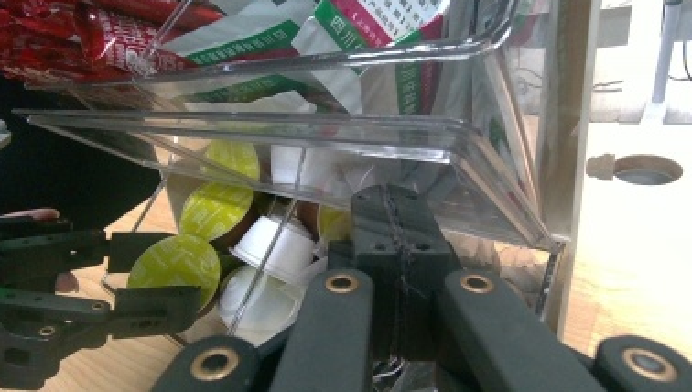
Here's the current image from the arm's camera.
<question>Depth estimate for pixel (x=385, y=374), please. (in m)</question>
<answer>0.174 m</answer>
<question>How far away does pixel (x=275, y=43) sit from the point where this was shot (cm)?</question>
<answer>12.6 cm</answer>
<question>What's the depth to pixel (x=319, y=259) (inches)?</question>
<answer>9.1 in</answer>
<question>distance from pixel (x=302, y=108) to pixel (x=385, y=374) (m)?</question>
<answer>0.122 m</answer>
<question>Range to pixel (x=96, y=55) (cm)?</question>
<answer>13.8 cm</answer>
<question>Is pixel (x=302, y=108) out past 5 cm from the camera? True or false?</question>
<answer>True</answer>
